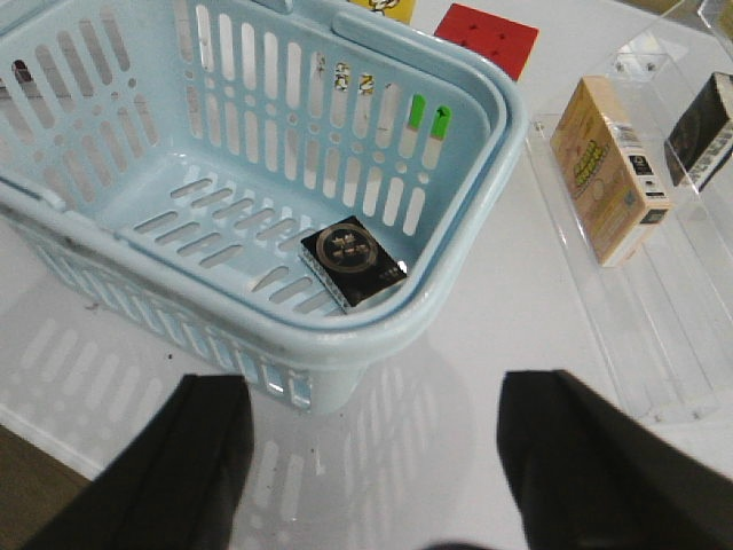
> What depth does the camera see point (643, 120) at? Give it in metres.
0.491 metres
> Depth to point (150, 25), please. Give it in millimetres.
421 millimetres
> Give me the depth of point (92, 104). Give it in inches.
16.3 inches
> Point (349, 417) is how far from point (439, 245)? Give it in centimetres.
18.7 centimetres
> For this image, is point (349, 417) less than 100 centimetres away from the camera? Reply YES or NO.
YES
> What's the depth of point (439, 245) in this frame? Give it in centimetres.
26.8 centimetres
